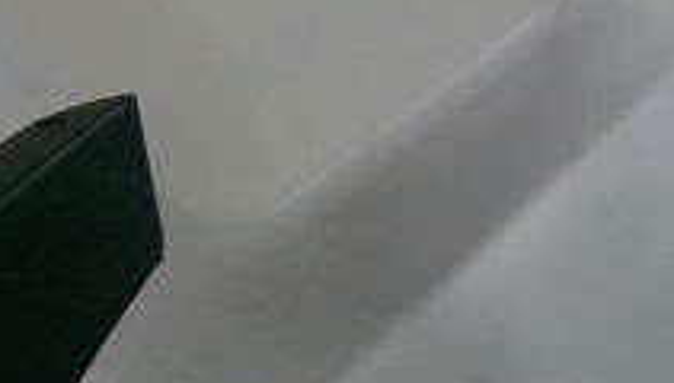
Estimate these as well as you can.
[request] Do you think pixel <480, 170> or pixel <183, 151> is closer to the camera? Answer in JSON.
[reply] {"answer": "pixel <183, 151>"}
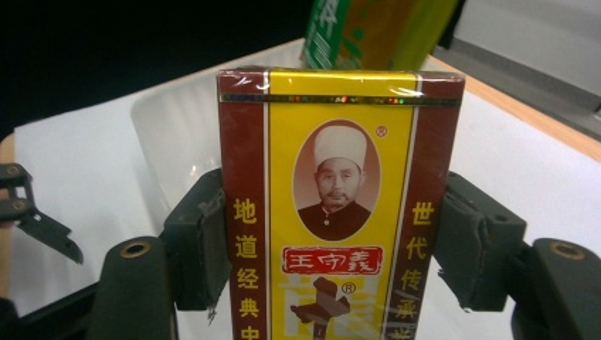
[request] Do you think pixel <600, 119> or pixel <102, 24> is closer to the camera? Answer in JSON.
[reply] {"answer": "pixel <102, 24>"}
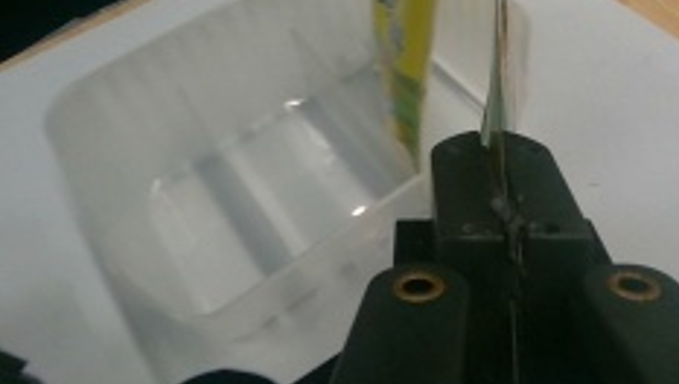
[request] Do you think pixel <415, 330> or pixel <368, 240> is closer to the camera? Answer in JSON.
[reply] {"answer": "pixel <415, 330>"}
